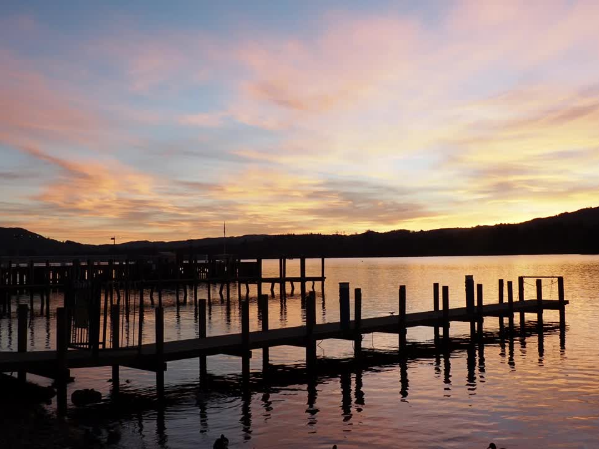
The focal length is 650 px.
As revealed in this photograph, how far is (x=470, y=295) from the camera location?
35111 millimetres

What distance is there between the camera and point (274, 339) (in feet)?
79.4

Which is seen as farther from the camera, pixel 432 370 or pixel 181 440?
pixel 432 370

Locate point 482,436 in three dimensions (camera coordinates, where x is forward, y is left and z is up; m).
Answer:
(16.79, -4.70, -5.46)

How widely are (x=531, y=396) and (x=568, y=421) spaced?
2908 mm

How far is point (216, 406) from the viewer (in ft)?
64.9

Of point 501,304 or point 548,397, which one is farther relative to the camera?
point 501,304

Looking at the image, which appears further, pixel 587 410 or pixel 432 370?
pixel 432 370

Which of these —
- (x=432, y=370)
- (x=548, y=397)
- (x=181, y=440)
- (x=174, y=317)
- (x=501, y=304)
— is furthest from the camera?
(x=174, y=317)

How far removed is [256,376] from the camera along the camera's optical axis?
2428 centimetres

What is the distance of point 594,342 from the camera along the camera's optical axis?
3369 centimetres

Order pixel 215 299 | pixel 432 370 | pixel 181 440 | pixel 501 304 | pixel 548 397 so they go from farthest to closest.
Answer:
pixel 215 299 → pixel 501 304 → pixel 432 370 → pixel 548 397 → pixel 181 440

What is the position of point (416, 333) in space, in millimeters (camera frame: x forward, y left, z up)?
(37294, -6690, -6270)

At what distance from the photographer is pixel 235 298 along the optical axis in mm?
70673

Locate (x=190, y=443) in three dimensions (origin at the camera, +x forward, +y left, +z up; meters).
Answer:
(16.23, 2.71, -5.45)

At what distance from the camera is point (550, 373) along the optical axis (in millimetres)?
25237

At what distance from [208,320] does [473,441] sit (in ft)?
108

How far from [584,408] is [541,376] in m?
5.20

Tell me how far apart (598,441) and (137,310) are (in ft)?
145

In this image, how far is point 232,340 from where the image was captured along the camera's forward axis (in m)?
23.5

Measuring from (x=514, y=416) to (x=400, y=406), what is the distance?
131 inches

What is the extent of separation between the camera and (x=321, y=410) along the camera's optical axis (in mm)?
19625

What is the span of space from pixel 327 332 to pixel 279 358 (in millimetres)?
3488
